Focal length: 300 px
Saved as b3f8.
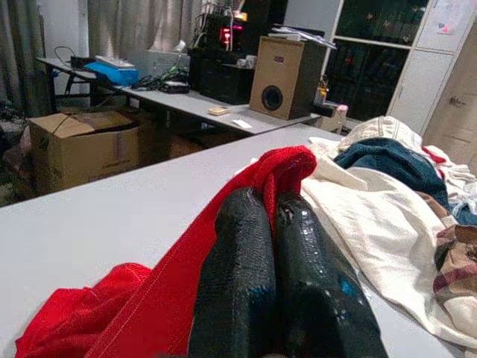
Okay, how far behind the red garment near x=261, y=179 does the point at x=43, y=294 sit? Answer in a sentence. Behind the red garment near x=261, y=179, at a greater camera distance, sits the point at x=43, y=294, by 25.9 cm.
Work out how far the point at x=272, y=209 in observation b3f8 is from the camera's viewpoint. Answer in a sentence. The picture puts the point at x=272, y=209 in observation b3f8 at a depth of 8.0 cm.
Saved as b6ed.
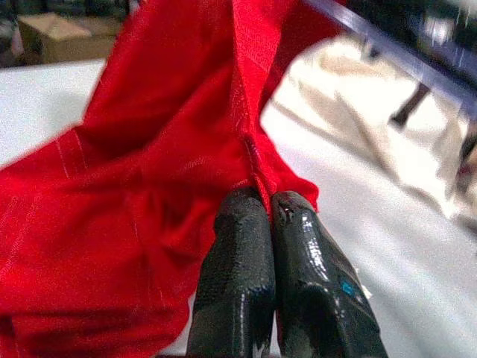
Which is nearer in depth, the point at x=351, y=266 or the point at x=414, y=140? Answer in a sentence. Comparing the point at x=351, y=266 and the point at x=414, y=140, the smaller distance from the camera belongs to the point at x=351, y=266.
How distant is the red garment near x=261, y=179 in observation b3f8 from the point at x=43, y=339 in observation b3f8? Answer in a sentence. The point at x=43, y=339 in observation b3f8 and the red garment near x=261, y=179 in observation b3f8 sit about 28.8 cm from each other.
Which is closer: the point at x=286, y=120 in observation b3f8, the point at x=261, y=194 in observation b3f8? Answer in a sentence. Of the point at x=286, y=120 in observation b3f8 and the point at x=261, y=194 in observation b3f8, nearest the camera position is the point at x=261, y=194 in observation b3f8.
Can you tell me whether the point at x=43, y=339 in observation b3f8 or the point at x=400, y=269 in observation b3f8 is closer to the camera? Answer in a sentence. Between the point at x=400, y=269 in observation b3f8 and the point at x=43, y=339 in observation b3f8, the nearer to the camera turns out to be the point at x=43, y=339 in observation b3f8.
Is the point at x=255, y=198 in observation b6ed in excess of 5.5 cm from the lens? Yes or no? Yes.
